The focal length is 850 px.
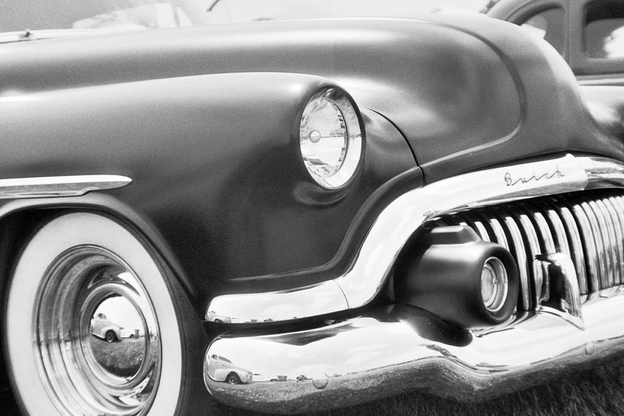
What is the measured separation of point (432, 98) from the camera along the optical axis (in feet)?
7.05

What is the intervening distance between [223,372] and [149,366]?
0.30 m

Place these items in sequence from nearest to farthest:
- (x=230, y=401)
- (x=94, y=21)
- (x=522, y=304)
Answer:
(x=230, y=401) → (x=522, y=304) → (x=94, y=21)

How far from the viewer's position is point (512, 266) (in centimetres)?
186

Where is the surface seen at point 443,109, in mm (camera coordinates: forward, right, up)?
(2126, 328, 246)

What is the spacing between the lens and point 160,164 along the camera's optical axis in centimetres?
177

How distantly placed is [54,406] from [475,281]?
104 cm

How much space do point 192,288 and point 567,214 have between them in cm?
104

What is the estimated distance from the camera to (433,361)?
5.77 feet

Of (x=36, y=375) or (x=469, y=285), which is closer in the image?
(x=469, y=285)

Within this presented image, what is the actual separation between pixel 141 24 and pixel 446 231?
56.6 inches

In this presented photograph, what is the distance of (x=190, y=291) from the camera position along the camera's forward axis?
1748 millimetres

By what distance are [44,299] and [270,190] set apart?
68 centimetres

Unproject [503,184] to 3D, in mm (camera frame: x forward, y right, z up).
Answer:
(2042, 462, 56)

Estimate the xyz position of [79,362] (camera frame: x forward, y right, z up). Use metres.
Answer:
(2.07, -0.56, -0.37)

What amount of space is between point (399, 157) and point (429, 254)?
0.24 m

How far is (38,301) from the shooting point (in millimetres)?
2034

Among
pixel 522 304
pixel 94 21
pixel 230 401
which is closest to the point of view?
pixel 230 401

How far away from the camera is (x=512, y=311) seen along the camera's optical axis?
1858 mm

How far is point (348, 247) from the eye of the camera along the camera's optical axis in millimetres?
1781

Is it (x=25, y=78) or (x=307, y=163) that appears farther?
(x=25, y=78)

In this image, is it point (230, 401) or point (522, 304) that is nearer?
point (230, 401)

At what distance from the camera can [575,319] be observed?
1.99 metres
